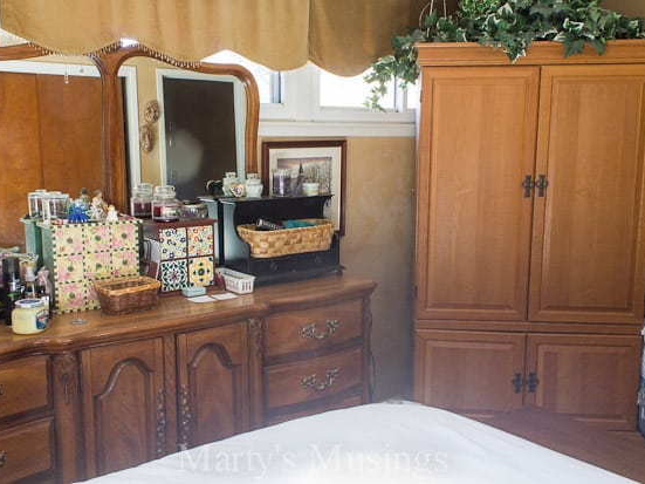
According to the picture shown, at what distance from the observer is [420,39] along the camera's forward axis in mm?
2840

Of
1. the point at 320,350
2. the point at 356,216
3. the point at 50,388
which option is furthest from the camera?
the point at 356,216

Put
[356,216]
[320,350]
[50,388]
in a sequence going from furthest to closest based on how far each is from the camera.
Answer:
[356,216], [320,350], [50,388]

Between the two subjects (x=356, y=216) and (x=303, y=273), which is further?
(x=356, y=216)

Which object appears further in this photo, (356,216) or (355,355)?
(356,216)

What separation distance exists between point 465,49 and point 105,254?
63.1 inches

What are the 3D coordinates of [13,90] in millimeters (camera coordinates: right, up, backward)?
(-1033, 505, -2231)

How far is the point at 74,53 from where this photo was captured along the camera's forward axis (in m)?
2.31

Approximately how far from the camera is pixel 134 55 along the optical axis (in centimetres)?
246

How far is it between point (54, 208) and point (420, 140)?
1.46m

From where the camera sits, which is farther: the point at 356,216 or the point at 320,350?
the point at 356,216

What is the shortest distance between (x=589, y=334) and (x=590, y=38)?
1.22m

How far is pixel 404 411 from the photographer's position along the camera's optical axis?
1672 mm

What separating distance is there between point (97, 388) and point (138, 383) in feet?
0.43

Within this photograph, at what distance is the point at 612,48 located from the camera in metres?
2.68

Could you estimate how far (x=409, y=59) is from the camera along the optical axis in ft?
9.70

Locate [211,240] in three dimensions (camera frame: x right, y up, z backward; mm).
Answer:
(-422, 4, -2542)

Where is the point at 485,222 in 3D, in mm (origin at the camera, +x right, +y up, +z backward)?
(687, 84, -2845)

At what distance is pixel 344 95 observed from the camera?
127 inches

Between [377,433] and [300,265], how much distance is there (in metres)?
1.23

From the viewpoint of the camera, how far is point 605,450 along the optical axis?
186 cm

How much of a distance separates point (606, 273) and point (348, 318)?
3.71 feet

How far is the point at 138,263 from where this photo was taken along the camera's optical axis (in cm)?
236
